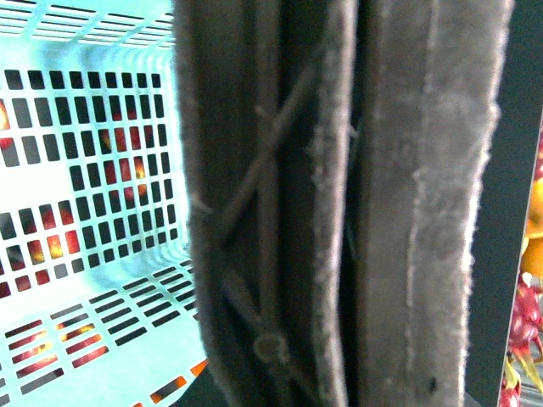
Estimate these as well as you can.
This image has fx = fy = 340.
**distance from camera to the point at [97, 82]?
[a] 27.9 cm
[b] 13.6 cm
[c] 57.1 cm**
[a] 27.9 cm

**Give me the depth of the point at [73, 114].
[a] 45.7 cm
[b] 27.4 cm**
[b] 27.4 cm

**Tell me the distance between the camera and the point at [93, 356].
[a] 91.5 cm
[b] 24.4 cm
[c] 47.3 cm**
[b] 24.4 cm

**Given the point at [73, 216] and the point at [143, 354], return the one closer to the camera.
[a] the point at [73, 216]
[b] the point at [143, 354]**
[b] the point at [143, 354]

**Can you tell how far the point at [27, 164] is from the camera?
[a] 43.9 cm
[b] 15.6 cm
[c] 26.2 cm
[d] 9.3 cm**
[c] 26.2 cm

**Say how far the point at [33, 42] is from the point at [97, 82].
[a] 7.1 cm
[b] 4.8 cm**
[b] 4.8 cm

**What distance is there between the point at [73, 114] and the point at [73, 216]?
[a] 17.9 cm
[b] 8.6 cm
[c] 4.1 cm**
[b] 8.6 cm

